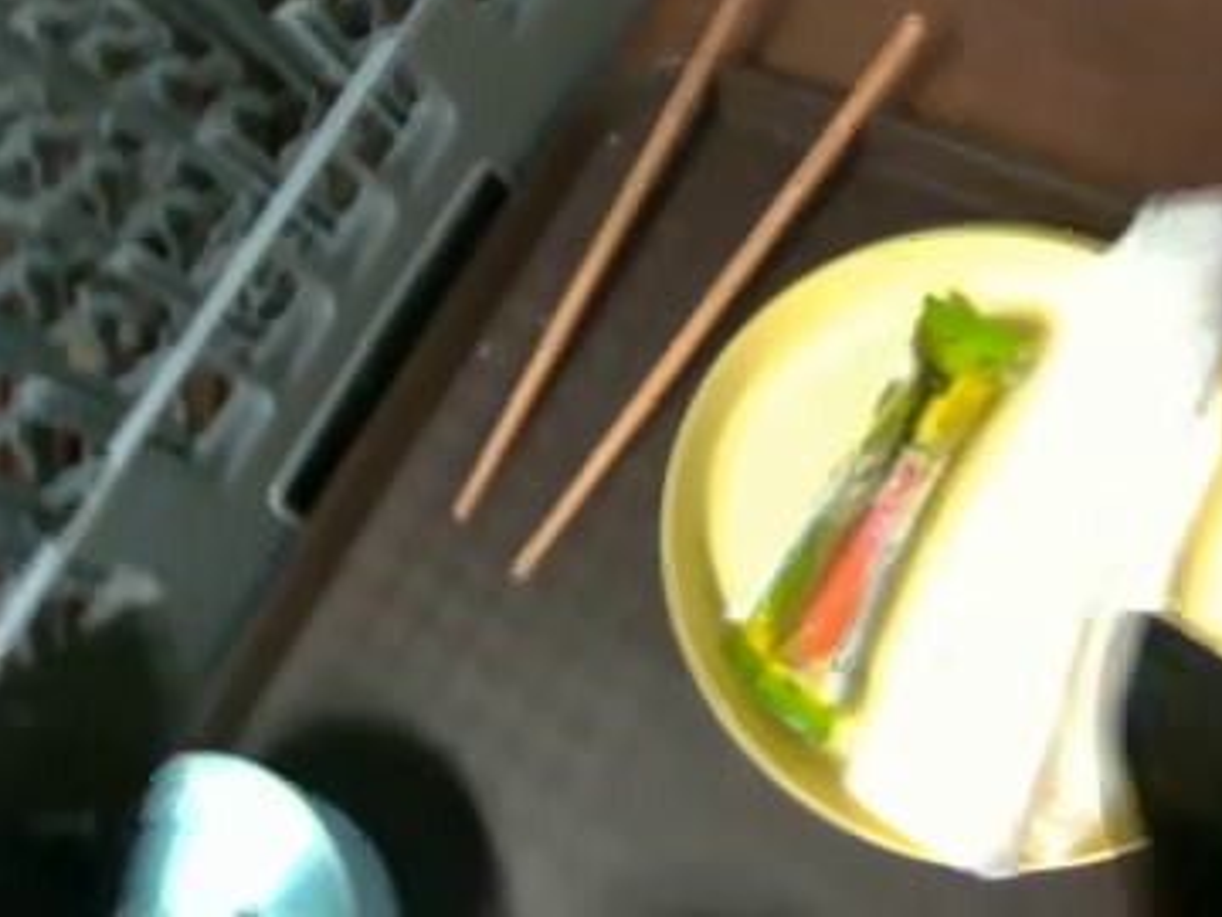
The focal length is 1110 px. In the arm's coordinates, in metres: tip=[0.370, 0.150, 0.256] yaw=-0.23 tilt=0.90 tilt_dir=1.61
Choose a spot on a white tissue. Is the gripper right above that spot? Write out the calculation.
White tissue: at (1087, 473)
Spot straight below the gripper: (914, 776)
Offset right in the picture: about 0.057 m
Offset up in the picture: about 0.078 m
Picture right, in the arm's axes = (cos(yaw), sin(yaw)) = (cos(-0.23), sin(-0.23)) = (0.974, -0.228)
Picture up, in the arm's axes = (-sin(yaw), cos(yaw)) = (0.228, 0.974)
Move = offset right * picture right + offset up * picture up = 0.057 * (0.974, -0.228) + 0.078 * (0.228, 0.974) = (0.073, 0.063) m
Target = tip + move = (0.370, 0.150) + (0.073, 0.063) = (0.443, 0.213) m
Length of the move = sqrt(0.073^2 + 0.063^2) = 0.096 m
Lined up (within 0.02 m)? 0.096 >= 0.02, so no
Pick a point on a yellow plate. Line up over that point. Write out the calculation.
Yellow plate: at (779, 419)
Spot straight below the gripper: (914, 776)
Offset right in the picture: about -0.034 m
Offset up in the picture: about 0.110 m
Picture right, in the arm's axes = (cos(yaw), sin(yaw)) = (cos(-0.23), sin(-0.23)) = (0.974, -0.228)
Picture up, in the arm's axes = (-sin(yaw), cos(yaw)) = (0.228, 0.974)
Move = offset right * picture right + offset up * picture up = -0.034 * (0.974, -0.228) + 0.110 * (0.228, 0.974) = (-0.008, 0.115) m
Target = tip + move = (0.370, 0.150) + (-0.008, 0.115) = (0.362, 0.265) m
Length of the move = sqrt((-0.008)^2 + 0.115^2) = 0.115 m
Already lined up (within 0.02 m)? 0.115 >= 0.02, so no
